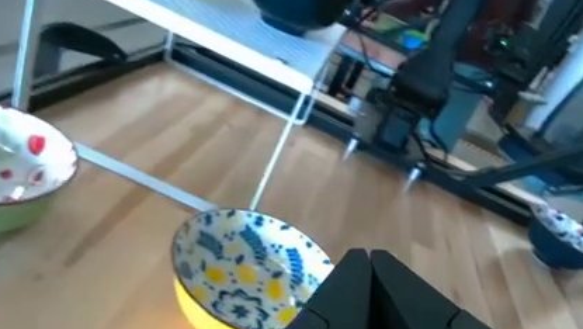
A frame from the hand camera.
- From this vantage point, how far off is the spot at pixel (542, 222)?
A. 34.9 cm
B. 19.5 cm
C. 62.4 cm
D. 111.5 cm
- C
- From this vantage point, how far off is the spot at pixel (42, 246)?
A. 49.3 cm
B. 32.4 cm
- B
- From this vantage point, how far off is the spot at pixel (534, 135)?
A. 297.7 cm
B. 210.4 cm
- A
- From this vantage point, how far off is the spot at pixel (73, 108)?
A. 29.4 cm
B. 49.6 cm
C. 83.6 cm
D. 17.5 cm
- B
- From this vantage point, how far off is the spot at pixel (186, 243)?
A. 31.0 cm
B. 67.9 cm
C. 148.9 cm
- A
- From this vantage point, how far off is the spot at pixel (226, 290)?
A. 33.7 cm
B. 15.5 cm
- A
